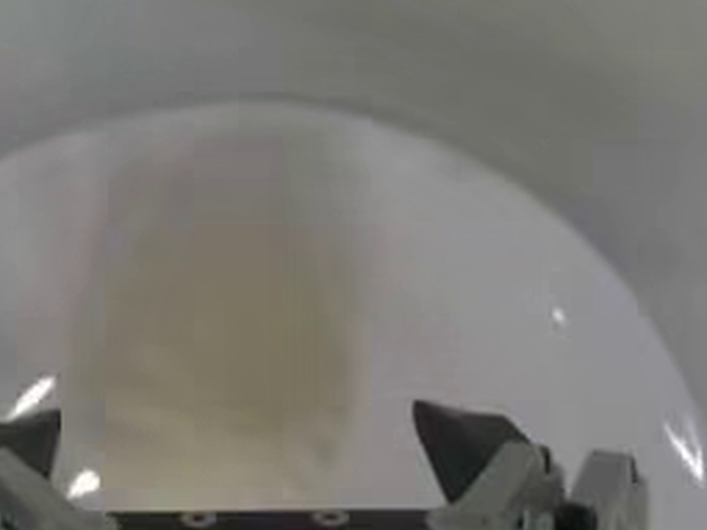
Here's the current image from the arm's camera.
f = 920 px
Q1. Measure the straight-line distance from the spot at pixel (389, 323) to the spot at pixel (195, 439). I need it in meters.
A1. 0.066

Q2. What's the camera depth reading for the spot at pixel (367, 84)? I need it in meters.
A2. 0.279

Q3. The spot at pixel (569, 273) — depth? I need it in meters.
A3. 0.279

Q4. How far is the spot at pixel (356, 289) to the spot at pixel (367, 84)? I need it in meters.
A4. 0.063

